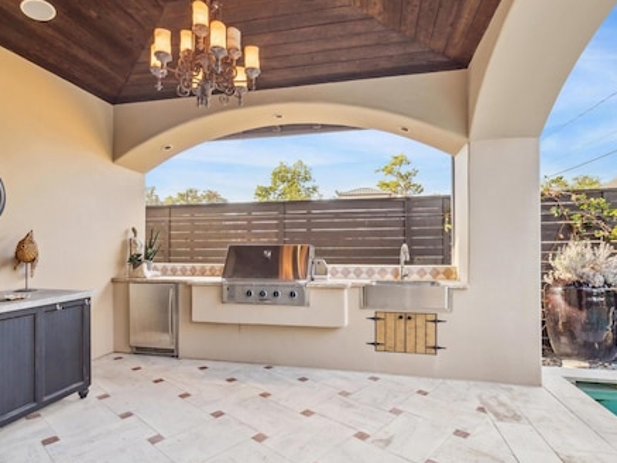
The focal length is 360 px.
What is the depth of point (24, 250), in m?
3.049
